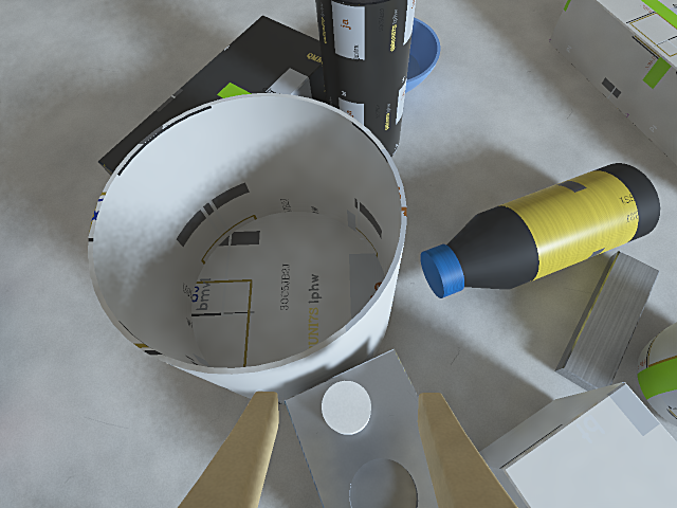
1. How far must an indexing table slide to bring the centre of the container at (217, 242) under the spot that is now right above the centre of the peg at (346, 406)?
about 8 centimeters
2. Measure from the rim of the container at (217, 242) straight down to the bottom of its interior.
about 11 centimeters
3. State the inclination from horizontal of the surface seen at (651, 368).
about 83 degrees
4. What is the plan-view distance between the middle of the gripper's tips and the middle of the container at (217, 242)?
about 9 centimeters
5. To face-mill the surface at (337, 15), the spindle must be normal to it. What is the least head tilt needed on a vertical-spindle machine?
about 90 degrees
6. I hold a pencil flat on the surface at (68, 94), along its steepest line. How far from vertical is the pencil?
about 90 degrees
